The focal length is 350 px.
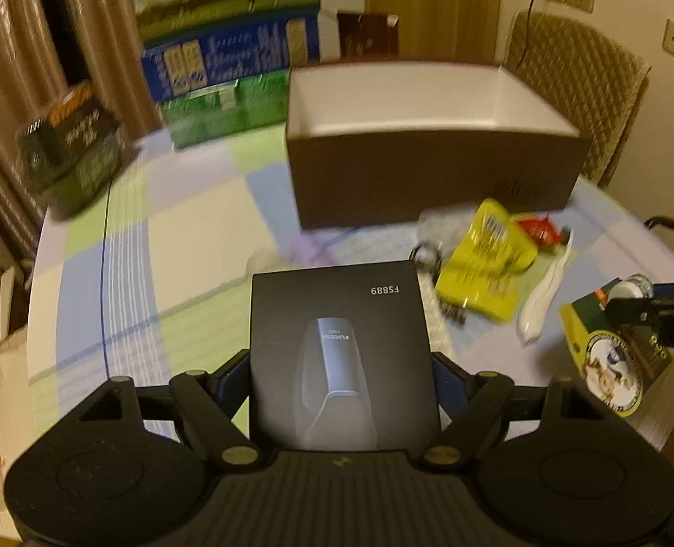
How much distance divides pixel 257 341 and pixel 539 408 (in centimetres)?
11.1

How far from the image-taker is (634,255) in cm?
32.7

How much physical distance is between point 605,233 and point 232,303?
1.537ft

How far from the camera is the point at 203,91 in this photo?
1.528 ft

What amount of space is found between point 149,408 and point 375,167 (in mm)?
289

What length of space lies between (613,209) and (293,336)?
1.658ft

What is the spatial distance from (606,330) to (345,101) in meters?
0.477

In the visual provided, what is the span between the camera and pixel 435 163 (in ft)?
1.047

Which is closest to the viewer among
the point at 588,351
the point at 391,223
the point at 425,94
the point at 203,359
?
the point at 588,351

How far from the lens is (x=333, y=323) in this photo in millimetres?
143

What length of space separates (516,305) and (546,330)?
0.132ft

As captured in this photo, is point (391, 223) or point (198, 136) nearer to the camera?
point (391, 223)

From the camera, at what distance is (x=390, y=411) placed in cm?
12.4

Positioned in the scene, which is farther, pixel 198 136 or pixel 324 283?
pixel 198 136

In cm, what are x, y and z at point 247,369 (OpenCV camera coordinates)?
(-3.7, 3.9, 13.5)

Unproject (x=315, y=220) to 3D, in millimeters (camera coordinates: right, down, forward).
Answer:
(-23, -57, 369)

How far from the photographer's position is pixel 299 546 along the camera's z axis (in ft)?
0.127

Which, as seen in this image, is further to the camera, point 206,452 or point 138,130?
point 138,130

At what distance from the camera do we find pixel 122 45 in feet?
3.109

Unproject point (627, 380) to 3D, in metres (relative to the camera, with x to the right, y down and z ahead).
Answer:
(0.195, 0.072, 0.161)

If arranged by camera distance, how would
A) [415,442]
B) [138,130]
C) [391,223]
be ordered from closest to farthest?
1. [415,442]
2. [391,223]
3. [138,130]

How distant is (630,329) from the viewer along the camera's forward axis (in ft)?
0.572

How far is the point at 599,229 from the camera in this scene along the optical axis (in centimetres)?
36.0
